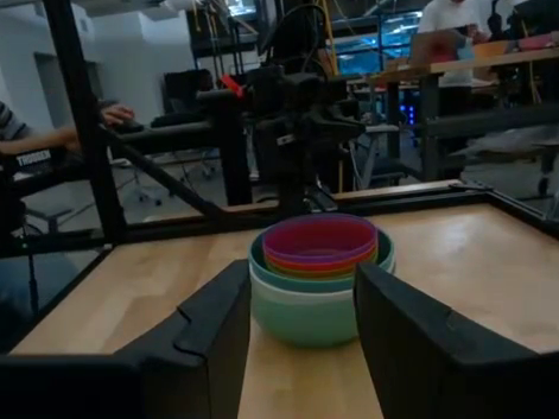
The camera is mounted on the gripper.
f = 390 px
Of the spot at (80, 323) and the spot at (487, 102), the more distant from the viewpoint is the spot at (487, 102).
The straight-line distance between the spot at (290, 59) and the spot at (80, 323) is 52.9 cm.
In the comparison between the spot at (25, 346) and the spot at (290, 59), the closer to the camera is the spot at (25, 346).
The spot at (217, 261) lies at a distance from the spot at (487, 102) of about 258.7 cm.
